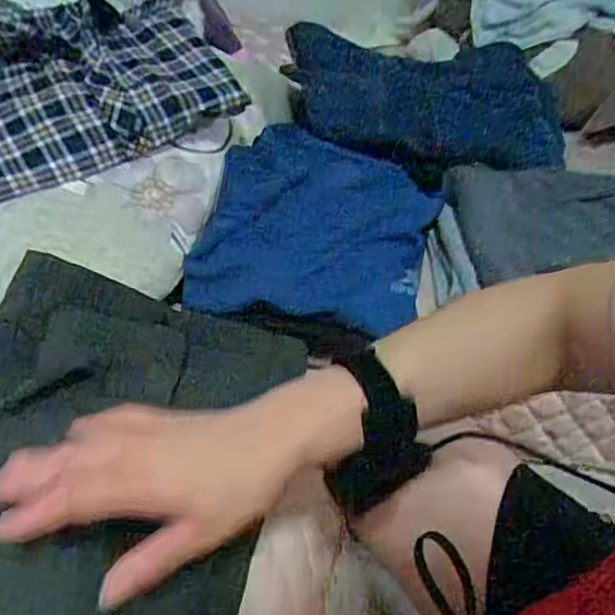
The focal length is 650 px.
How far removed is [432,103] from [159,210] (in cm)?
39.5

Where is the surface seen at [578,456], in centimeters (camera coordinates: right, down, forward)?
(29.0, 15.9, 70.0)

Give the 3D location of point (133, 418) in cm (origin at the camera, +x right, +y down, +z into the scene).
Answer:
(-10.9, 6.9, 41.1)

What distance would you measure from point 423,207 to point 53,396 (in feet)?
1.376

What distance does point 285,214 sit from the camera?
69.2 centimetres

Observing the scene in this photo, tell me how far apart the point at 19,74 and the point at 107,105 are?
0.109 meters

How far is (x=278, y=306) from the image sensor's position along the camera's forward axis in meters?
0.617

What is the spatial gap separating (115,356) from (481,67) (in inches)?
25.43

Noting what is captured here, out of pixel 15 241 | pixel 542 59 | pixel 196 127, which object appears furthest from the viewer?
pixel 542 59

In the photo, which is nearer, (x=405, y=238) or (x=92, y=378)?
(x=92, y=378)

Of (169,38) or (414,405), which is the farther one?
(169,38)

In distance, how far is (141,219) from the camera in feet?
2.108

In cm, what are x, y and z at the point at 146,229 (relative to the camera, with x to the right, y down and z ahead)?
(-15.7, -7.6, 64.0)

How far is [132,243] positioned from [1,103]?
19.8 centimetres

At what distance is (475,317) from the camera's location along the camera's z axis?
402 millimetres

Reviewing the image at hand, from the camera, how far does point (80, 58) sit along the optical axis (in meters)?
0.674

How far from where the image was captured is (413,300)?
0.639 m

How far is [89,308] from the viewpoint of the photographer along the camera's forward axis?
0.547 meters

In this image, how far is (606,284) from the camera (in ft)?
1.325

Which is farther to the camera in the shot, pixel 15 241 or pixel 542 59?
pixel 542 59

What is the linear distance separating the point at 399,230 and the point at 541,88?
1.257ft

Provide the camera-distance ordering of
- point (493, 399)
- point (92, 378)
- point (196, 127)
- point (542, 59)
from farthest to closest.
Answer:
1. point (542, 59)
2. point (196, 127)
3. point (92, 378)
4. point (493, 399)

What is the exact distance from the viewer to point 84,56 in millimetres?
674
